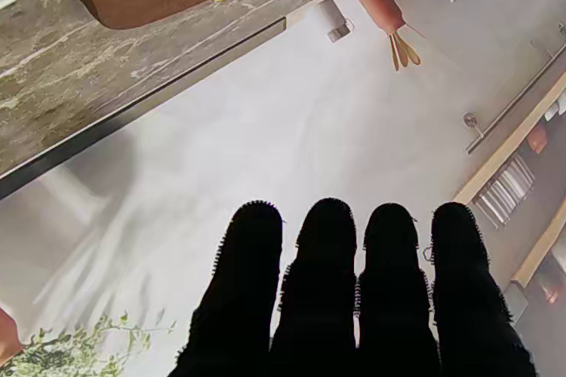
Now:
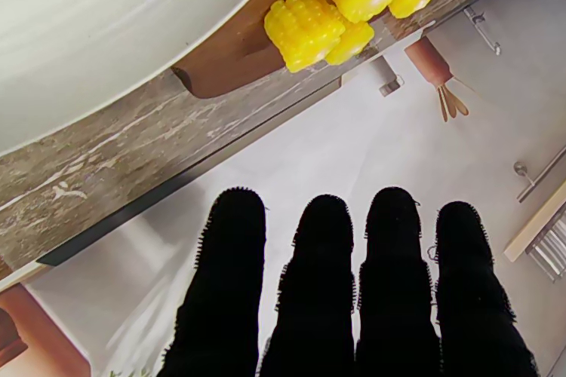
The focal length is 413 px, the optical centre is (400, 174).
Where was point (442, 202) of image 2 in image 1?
[392, 153]
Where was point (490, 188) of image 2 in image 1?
[440, 139]
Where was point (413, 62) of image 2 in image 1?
[363, 7]
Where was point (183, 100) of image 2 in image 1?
[93, 31]
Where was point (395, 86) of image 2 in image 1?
[344, 31]
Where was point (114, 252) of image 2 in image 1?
[33, 204]
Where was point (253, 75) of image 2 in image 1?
[176, 4]
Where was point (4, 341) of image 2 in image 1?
out of view
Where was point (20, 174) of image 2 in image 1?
out of view
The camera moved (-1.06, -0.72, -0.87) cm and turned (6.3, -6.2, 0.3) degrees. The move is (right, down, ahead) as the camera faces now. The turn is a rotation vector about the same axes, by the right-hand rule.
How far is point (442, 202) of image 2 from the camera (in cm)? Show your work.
Same point in image 1: (392, 153)
Lens distortion: small
With the camera's turn undone = (392, 153) rotated by (-6.3, 6.2, -0.3) degrees = (437, 198)
Shift in x = 437 - 442 = -5 px, too small to triangulate
Depth ≈ 78.4 cm
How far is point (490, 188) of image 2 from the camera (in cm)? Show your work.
Same point in image 1: (440, 139)
Lens distortion: small
With the camera's turn undone = (440, 139) rotated by (-6.3, 6.2, -0.3) degrees = (486, 184)
Shift in x = 486 - 490 = -4 px, too small to triangulate
Depth ≈ 84.5 cm
